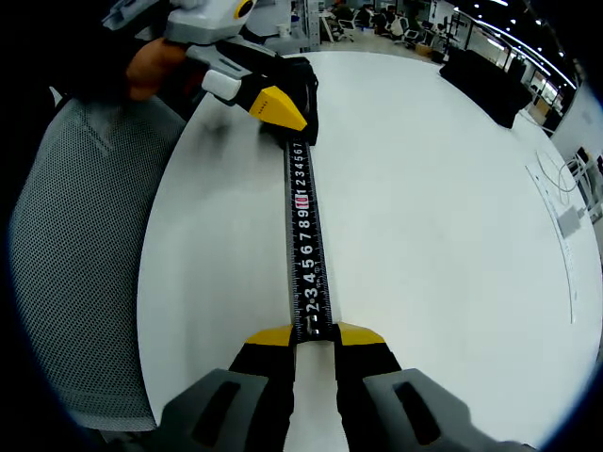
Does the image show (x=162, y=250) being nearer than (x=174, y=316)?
No

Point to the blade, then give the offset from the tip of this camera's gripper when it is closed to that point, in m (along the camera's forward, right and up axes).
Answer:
[303, 235], offset (0.014, -0.008, 0.059)

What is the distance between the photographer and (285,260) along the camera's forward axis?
146mm

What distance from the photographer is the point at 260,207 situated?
16.7 centimetres

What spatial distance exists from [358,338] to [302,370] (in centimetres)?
5.8

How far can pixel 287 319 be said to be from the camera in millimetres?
128

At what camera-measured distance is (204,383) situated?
4.7 cm

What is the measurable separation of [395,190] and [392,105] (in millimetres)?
161

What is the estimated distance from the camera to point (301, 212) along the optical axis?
14.7 cm

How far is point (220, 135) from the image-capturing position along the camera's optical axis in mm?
222

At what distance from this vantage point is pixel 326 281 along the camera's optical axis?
12.8 cm

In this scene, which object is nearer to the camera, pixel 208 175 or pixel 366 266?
pixel 366 266

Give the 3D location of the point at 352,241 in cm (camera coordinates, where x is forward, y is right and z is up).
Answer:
(14.9, 3.3, -0.7)

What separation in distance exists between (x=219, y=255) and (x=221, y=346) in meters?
0.073

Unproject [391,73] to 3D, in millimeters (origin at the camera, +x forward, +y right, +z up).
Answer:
(289, 168, 323)

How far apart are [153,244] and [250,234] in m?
0.115

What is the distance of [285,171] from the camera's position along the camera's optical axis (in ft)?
0.582

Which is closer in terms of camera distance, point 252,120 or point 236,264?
point 236,264
